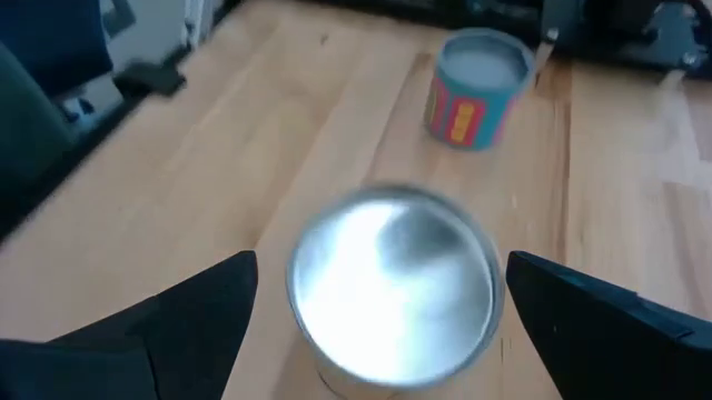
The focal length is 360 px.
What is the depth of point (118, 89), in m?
0.309
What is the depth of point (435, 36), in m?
0.354
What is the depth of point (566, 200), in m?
0.248
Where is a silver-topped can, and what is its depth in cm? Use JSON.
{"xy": [392, 291], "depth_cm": 11.9}
